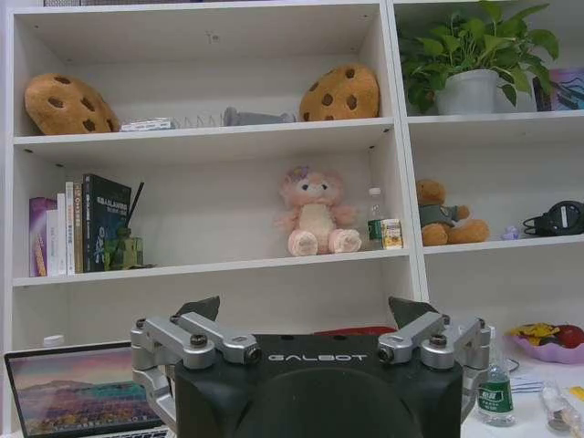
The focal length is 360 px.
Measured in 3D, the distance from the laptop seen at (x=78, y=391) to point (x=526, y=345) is 116.3 centimetres.
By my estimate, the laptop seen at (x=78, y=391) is 70.6 centimetres from the camera.
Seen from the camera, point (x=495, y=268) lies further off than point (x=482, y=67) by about 16.9 centimetres.
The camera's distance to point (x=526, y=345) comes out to 103.0 centimetres.
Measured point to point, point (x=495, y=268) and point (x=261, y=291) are 76.7 centimetres apart.
